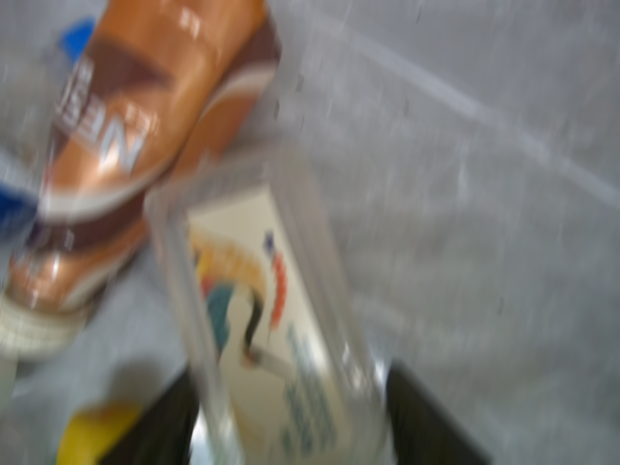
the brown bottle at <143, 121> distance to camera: 8.4 centimeters
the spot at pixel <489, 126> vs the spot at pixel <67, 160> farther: the spot at pixel <489, 126>
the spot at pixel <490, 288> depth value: 14.6 centimeters
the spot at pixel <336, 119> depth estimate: 14.7 centimeters
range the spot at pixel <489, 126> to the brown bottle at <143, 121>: 17.3 centimeters
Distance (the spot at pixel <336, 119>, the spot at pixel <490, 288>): 11.8 centimeters
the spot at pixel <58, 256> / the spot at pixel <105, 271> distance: 1.7 centimeters
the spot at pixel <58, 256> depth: 9.3 centimeters
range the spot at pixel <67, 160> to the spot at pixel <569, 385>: 24.6 centimeters
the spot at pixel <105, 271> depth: 10.5 centimeters
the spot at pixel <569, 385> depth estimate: 14.6 centimeters
